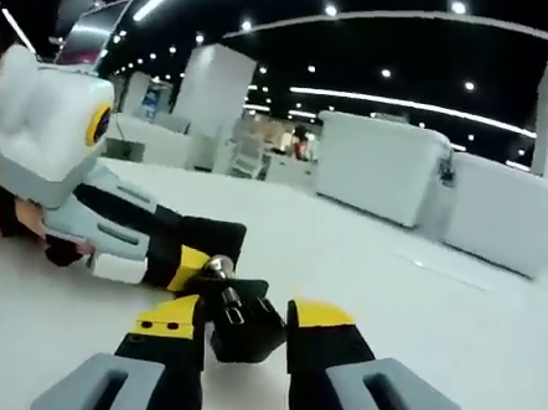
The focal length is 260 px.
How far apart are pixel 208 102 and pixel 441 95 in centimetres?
436.7

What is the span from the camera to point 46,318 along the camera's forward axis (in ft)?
0.30

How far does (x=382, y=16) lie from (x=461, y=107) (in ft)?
8.96

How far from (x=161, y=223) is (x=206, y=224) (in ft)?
0.10

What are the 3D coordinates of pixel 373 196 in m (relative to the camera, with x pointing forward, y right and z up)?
(0.739, 0.297, 0.020)

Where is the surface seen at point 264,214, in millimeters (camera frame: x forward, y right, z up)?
(455, -16, -17)

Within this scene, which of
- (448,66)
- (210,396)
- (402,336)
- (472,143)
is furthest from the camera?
(472,143)

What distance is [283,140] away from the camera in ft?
14.01

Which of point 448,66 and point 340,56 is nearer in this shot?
point 448,66

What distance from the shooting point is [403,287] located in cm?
28.5

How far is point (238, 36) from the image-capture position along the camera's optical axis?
409.9 centimetres

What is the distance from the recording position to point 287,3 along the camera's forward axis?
9.437ft

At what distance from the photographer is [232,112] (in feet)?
14.31

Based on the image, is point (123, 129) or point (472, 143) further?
point (472, 143)

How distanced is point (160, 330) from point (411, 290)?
29.8cm

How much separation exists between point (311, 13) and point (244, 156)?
2.36m

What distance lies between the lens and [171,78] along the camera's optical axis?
457.1 centimetres

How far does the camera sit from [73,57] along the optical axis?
507 mm

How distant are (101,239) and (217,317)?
7.5cm

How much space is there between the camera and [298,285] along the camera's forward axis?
240 millimetres

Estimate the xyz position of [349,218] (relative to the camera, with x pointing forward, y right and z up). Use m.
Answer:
(0.639, 0.188, -0.037)

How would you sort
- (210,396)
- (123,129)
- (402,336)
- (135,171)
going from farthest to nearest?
1. (123,129)
2. (135,171)
3. (402,336)
4. (210,396)

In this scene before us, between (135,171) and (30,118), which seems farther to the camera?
(135,171)
